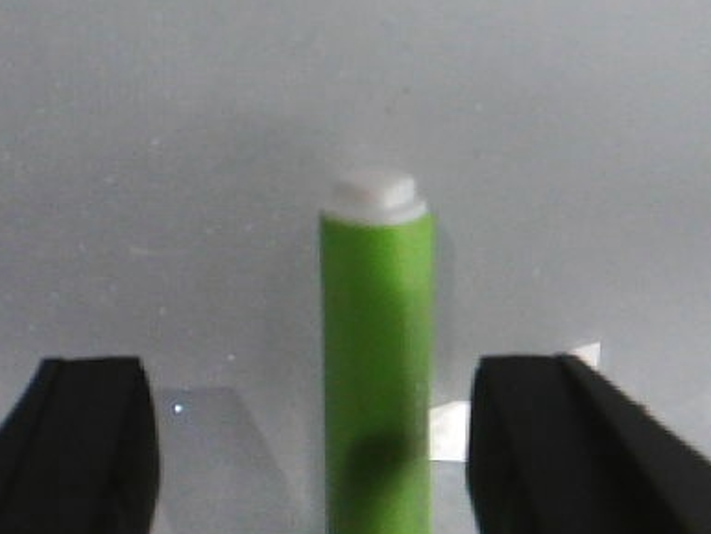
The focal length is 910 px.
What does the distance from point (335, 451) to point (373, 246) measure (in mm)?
33

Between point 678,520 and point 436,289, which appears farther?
point 436,289

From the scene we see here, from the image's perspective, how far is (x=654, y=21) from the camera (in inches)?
5.18

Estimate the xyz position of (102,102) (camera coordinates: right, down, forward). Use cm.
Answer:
(-3.8, -2.4, 13.2)

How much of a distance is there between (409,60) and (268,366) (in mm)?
52

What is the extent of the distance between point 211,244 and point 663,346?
0.231ft

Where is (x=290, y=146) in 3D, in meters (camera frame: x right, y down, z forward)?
(-0.010, -0.018, 0.135)

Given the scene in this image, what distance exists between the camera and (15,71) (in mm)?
131

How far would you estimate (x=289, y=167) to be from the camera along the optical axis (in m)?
0.136

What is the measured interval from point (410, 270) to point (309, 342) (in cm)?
2.0

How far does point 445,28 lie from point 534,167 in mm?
24

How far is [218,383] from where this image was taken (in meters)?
0.144

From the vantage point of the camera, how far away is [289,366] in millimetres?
144

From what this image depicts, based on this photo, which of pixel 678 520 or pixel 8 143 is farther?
pixel 8 143

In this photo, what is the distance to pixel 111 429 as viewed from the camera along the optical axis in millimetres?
95

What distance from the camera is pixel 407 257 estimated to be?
137 millimetres

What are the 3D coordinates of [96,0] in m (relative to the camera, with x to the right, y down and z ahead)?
(-0.038, -0.039, 0.129)

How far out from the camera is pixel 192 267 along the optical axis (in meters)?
0.139

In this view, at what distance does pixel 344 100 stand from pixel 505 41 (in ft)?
0.081

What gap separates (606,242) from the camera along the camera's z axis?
0.140 meters

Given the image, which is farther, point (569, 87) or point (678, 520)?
point (569, 87)
